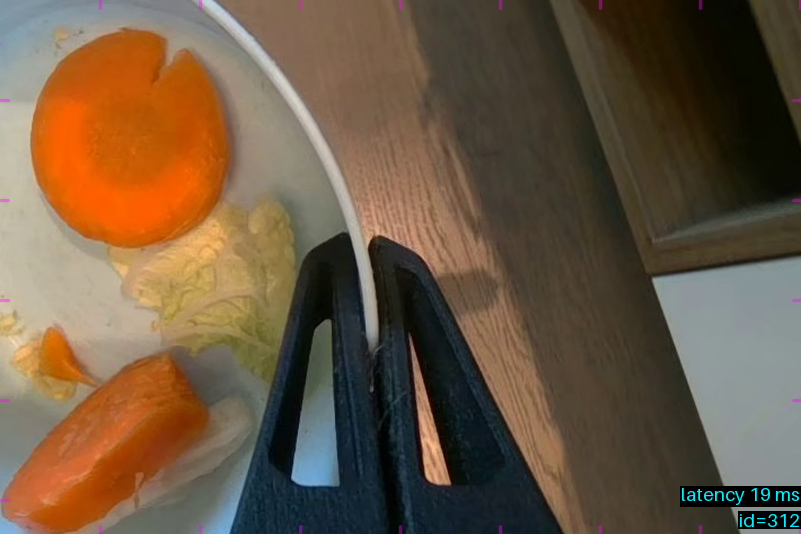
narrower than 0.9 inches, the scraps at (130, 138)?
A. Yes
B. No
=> B. No
